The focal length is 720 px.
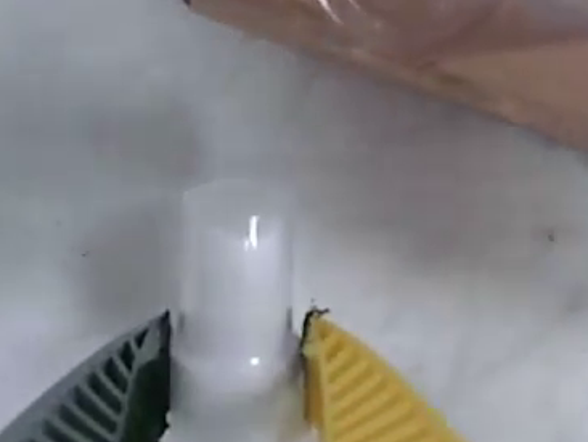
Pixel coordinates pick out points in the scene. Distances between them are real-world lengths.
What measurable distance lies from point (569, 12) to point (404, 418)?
8.9 centimetres

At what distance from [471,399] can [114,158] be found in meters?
0.089

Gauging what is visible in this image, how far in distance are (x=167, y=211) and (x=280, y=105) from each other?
0.101 feet

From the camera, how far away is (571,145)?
15.3cm

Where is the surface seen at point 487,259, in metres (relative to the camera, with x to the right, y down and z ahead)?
(0.040, 0.008, 0.154)

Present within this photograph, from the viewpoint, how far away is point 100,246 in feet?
0.463

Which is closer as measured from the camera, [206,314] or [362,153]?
[206,314]

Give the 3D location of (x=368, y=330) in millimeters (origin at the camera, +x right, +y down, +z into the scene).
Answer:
(15, 23, 151)

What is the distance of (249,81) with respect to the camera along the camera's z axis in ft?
0.469

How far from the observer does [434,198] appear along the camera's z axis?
0.151m

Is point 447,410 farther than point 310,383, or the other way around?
point 447,410

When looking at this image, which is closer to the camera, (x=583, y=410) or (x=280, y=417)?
(x=280, y=417)

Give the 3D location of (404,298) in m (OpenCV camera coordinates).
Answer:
(0.023, 0.016, 0.152)

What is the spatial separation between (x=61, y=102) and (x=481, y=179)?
0.280 feet

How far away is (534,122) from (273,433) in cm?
7.9

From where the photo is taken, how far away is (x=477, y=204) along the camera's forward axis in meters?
0.152

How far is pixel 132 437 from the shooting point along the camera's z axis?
0.102 meters

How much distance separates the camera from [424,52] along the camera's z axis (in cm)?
14.1

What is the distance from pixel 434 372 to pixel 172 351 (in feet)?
0.196

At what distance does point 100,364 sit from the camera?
112 mm

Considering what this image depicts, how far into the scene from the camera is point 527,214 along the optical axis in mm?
154
